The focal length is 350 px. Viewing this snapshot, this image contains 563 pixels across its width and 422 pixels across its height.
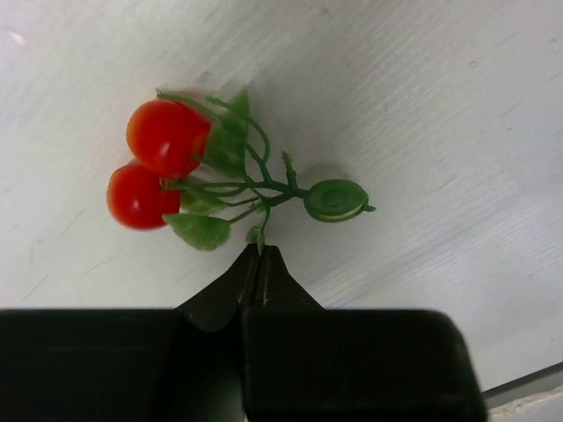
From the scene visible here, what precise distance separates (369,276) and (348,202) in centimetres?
5.6

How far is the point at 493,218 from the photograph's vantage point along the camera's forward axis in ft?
0.500

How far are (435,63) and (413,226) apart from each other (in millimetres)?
70

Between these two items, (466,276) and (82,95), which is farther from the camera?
(466,276)

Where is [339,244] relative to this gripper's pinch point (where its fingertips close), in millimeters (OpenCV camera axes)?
(35, -3, 8)

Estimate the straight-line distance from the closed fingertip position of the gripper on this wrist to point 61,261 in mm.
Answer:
92

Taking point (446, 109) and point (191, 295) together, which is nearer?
point (446, 109)

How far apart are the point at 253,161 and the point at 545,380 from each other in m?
0.286

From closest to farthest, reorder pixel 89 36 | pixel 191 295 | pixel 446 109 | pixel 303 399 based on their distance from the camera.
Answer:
pixel 303 399, pixel 89 36, pixel 446 109, pixel 191 295

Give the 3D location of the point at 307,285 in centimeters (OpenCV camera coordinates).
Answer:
(1.6, 3.6, 17.4)

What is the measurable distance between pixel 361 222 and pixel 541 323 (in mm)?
153

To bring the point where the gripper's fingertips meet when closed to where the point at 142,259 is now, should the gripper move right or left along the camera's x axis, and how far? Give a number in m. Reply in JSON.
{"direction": "left", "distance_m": 0.055}

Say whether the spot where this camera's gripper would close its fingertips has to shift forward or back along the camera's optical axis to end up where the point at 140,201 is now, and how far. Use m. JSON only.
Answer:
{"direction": "back", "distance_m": 0.036}

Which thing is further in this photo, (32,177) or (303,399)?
(32,177)

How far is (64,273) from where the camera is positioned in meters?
0.160

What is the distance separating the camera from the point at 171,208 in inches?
4.75

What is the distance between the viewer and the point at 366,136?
0.124 meters

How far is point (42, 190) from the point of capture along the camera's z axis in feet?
0.428

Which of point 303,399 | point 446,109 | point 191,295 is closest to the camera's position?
point 303,399

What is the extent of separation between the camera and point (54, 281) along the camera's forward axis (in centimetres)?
16.3

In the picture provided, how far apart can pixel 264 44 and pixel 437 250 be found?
12.1 centimetres

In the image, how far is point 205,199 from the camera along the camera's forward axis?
128 millimetres

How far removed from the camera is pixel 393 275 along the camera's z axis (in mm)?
173

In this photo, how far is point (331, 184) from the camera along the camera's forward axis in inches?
5.18

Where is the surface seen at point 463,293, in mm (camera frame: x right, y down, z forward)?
(102, 43, 186)

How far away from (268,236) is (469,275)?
108 millimetres

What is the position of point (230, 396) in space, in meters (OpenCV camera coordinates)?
(-0.009, 0.036, 0.069)
